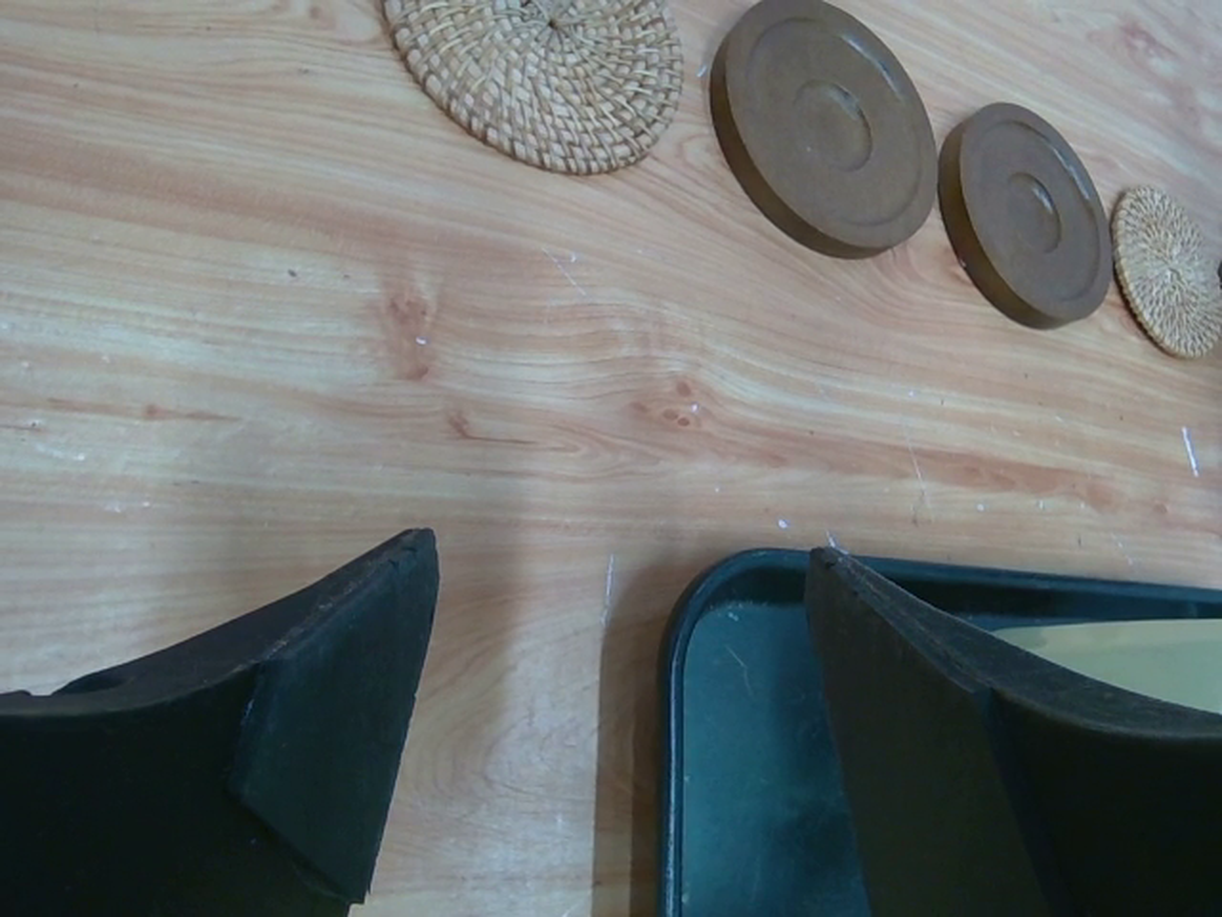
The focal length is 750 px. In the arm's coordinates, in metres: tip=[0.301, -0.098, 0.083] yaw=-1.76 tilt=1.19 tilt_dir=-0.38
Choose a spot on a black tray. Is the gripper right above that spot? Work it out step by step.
Black tray: pixel (757, 826)
Where the gripper would land: (509, 591)
Offset right in the picture: about 0.086 m
Offset up in the picture: about -0.067 m
Picture right, in the arm's axes = (cos(yaw), sin(yaw)) = (cos(-1.76), sin(-1.76)) = (-0.188, -0.982)
Picture up, in the arm's axes = (-sin(yaw), cos(yaw)) = (0.982, -0.188)
Move = offset right * picture right + offset up * picture up = 0.086 * (-0.188, -0.982) + (-0.067) * (0.982, -0.188) = (-0.082, -0.072) m
Goal = tip + move = (0.301, -0.098) + (-0.082, -0.072) = (0.219, -0.170) m
Length of the move = sqrt((-0.082)^2 + (-0.072)^2) = 0.109 m
Lined up (within 0.02 m)? 0.109 >= 0.02, so no
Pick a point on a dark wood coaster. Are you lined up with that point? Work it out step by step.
Dark wood coaster: pixel (1024, 220)
Where the gripper would land: (509, 591)
Offset right in the picture: about 0.231 m
Offset up in the picture: about 0.186 m
Picture right, in the arm's axes = (cos(yaw), sin(yaw)) = (cos(-1.76), sin(-1.76)) = (-0.188, -0.982)
Picture up, in the arm's axes = (-sin(yaw), cos(yaw)) = (0.982, -0.188)
Move = offset right * picture right + offset up * picture up = 0.231 * (-0.188, -0.982) + 0.186 * (0.982, -0.188) = (0.139, -0.262) m
Goal = tip + move = (0.301, -0.098) + (0.139, -0.262) = (0.440, -0.360) m
Length of the move = sqrt(0.139^2 + (-0.262)^2) = 0.297 m
Lined up (within 0.02 m)? 0.297 >= 0.02, so no
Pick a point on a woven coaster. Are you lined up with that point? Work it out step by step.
Woven coaster: pixel (566, 85)
Where the gripper would land: (509, 591)
Offset right in the picture: about 0.003 m
Offset up in the picture: about 0.166 m
Picture right, in the arm's axes = (cos(yaw), sin(yaw)) = (cos(-1.76), sin(-1.76)) = (-0.188, -0.982)
Picture up, in the arm's axes = (-sin(yaw), cos(yaw)) = (0.982, -0.188)
Move = offset right * picture right + offset up * picture up = 0.003 * (-0.188, -0.982) + 0.166 * (0.982, -0.188) = (0.162, -0.034) m
Goal = tip + move = (0.301, -0.098) + (0.162, -0.034) = (0.463, -0.132) m
Length of the move = sqrt(0.162^2 + (-0.034)^2) = 0.166 m
Lined up (within 0.02 m)? 0.166 >= 0.02, so no
